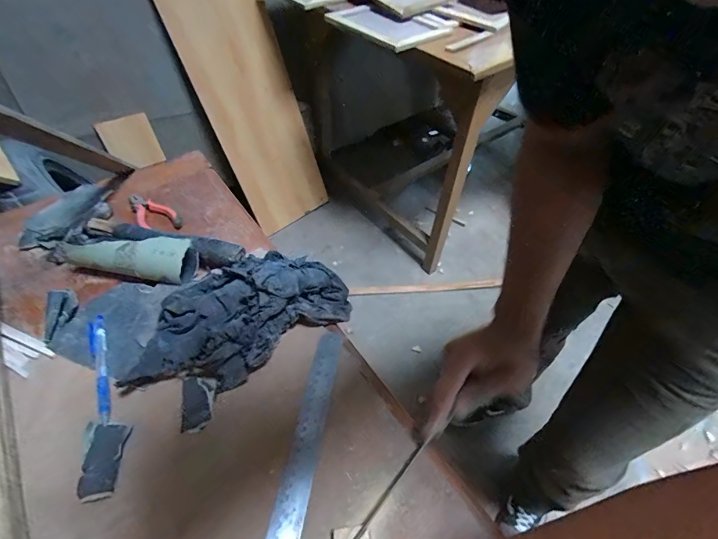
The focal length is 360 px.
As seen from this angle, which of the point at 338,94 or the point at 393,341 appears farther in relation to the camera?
the point at 338,94

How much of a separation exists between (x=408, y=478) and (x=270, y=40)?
5.604 ft

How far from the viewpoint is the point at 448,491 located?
0.33 m

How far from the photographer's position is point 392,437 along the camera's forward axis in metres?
0.36

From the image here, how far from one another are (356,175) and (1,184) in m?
1.46

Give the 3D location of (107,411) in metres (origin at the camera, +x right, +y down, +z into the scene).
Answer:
(-0.251, 0.141, 0.362)

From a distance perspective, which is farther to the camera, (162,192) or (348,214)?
(348,214)

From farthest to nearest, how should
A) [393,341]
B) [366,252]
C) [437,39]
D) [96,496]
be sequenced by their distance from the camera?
[366,252] → [393,341] → [437,39] → [96,496]

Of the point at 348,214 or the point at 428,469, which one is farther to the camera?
the point at 348,214

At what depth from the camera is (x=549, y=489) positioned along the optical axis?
0.94 m

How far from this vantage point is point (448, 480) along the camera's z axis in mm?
339

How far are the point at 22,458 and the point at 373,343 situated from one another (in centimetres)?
100.6

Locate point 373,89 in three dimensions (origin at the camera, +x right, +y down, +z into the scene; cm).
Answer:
(7.4, -93.0, 188.1)

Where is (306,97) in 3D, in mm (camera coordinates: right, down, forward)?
(-231, -756, 1595)

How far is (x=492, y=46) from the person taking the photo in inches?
37.60

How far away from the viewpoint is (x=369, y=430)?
0.37 metres

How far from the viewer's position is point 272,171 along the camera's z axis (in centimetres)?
167.7

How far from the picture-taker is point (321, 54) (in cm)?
154.1

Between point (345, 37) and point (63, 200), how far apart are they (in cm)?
144.8

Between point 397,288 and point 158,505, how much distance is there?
1171 millimetres

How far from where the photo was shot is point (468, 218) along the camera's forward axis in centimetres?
170.9

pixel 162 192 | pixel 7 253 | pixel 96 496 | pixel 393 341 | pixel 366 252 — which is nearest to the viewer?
pixel 96 496

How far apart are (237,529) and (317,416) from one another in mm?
112
